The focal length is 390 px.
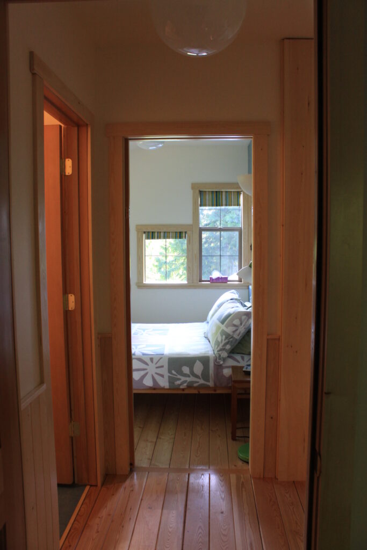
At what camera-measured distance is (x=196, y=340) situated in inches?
156

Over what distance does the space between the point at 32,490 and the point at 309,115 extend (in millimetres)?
2461

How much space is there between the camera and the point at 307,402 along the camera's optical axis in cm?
258

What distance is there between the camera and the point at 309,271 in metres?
2.46

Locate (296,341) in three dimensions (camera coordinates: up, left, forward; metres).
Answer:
(-0.43, -0.73, 2.53)

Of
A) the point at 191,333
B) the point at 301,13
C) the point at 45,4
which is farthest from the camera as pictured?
the point at 191,333

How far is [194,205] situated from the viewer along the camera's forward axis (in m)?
5.77

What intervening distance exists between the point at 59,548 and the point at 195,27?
2429 mm

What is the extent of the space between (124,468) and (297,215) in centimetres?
204

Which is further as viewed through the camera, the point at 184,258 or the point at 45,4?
the point at 184,258

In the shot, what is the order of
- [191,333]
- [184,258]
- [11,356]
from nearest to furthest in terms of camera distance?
1. [11,356]
2. [191,333]
3. [184,258]

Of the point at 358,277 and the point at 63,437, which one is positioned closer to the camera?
the point at 358,277

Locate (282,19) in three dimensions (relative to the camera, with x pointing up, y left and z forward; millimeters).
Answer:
(1453, -564, 2223)

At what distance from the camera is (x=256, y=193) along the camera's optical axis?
250 centimetres

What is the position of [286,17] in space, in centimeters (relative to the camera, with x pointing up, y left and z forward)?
(145, -58, 221)

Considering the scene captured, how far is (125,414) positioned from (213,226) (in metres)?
3.70

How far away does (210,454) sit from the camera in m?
2.93

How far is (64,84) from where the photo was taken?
1.99 metres

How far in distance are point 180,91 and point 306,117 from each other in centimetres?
81

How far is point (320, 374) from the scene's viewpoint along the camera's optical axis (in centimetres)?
84

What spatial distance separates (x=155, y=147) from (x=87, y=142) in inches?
75.6

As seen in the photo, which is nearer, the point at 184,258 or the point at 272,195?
the point at 272,195

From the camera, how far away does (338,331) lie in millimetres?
803
